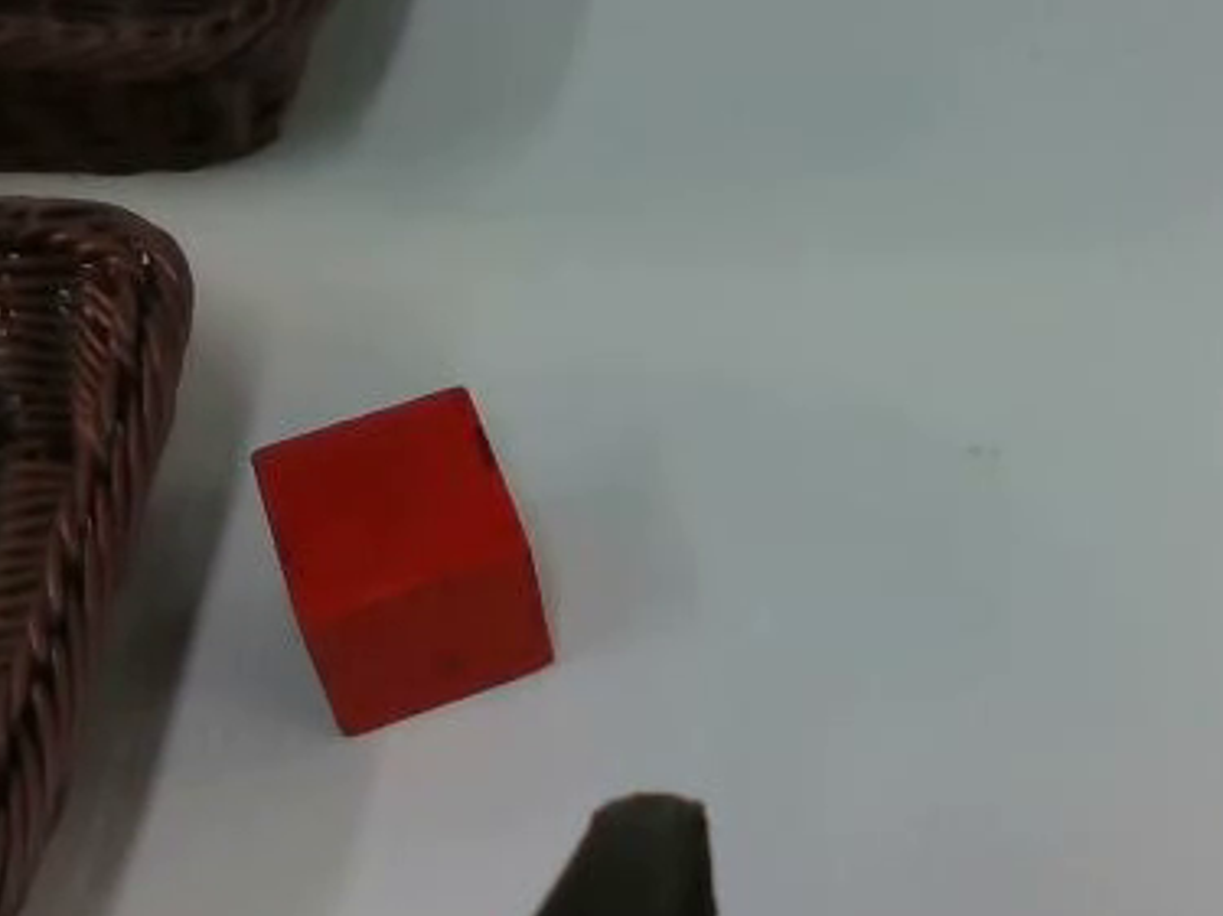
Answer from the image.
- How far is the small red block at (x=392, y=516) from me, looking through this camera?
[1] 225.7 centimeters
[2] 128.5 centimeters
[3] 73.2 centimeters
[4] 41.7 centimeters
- 4
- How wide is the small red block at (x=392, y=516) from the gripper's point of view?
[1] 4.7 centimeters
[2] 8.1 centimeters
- 1
